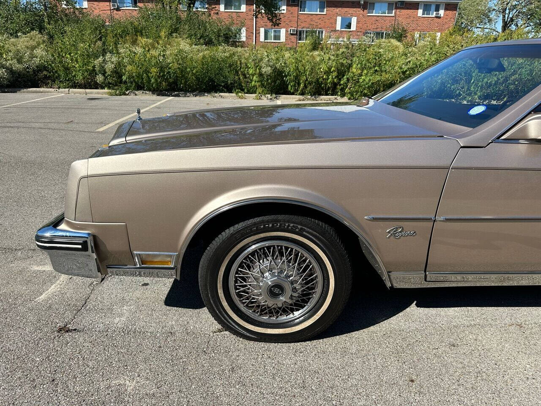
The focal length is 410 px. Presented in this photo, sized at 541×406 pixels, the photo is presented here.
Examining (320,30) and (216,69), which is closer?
(216,69)

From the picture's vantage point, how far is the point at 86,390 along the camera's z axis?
2.13m

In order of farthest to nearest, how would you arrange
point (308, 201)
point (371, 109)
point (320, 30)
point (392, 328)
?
point (320, 30) → point (371, 109) → point (392, 328) → point (308, 201)

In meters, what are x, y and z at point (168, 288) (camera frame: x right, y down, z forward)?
(-0.77, 0.65, 3.08)

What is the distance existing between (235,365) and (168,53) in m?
14.1

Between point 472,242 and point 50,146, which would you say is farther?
point 50,146

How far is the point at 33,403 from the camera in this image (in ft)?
6.67

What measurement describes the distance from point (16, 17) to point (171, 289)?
78.7 feet

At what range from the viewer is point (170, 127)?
278 cm

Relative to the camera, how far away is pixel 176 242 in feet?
7.64

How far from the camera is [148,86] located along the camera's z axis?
14.0 meters

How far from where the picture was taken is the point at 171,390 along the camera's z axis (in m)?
2.13

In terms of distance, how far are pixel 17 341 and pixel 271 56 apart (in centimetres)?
1302

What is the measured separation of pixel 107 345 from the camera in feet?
8.07

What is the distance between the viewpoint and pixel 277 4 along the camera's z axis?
3747 centimetres

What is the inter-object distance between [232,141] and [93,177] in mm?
797

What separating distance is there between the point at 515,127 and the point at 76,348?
2.79 meters

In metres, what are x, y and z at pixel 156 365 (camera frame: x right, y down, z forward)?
(-0.65, 0.92, 2.31)

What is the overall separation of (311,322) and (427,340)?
0.74m

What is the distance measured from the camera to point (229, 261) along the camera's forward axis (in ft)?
7.68

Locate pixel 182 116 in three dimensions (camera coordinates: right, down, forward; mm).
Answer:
(-695, -682, 3223)

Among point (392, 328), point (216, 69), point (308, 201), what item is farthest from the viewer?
point (216, 69)
